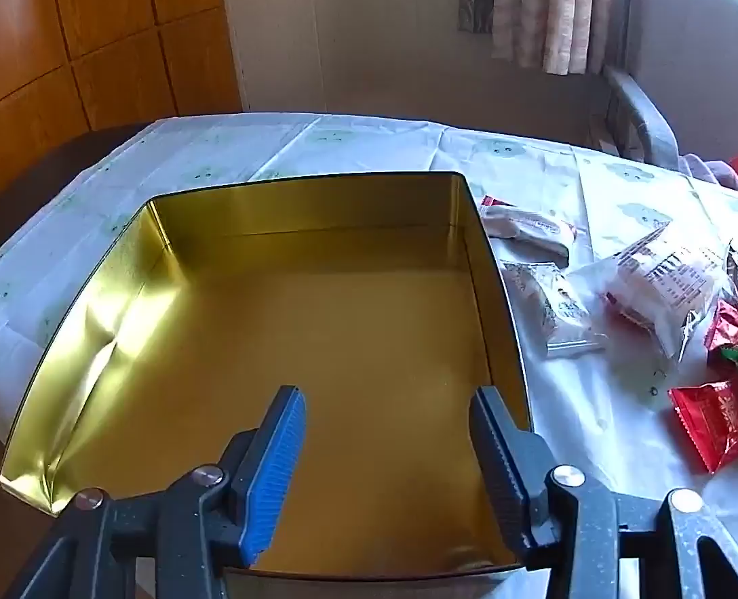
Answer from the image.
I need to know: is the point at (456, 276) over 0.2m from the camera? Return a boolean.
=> True
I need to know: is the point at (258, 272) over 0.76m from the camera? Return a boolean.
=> False
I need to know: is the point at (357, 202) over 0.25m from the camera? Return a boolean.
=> True
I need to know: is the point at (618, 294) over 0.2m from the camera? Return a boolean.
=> True
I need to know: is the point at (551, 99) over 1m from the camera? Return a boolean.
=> True
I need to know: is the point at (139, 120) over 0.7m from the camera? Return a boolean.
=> True
